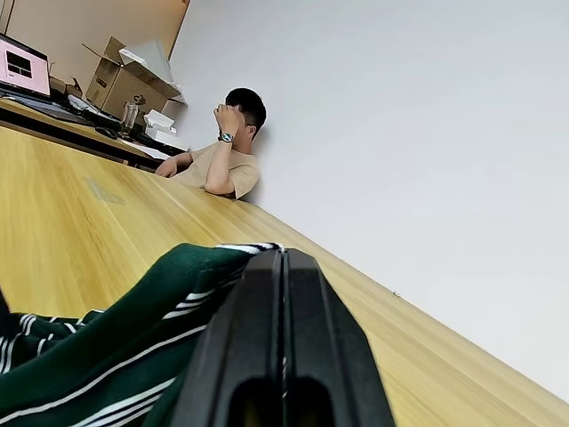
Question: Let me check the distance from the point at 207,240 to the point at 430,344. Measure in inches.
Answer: about 19.4 in

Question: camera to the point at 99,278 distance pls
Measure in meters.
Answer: about 0.303 m

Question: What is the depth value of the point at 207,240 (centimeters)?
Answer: about 54.9 cm

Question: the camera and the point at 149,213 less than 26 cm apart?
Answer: no

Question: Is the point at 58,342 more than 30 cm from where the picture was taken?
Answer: no

